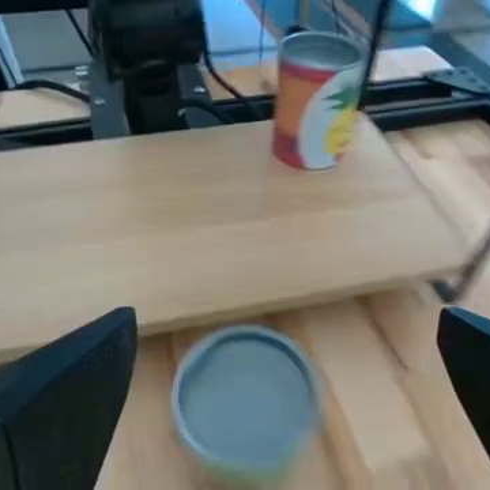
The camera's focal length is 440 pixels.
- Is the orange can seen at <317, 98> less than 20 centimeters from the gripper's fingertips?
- No.
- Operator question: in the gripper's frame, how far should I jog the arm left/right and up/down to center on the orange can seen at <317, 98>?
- Right: 3.5 centimeters, up: 4.6 centimeters.
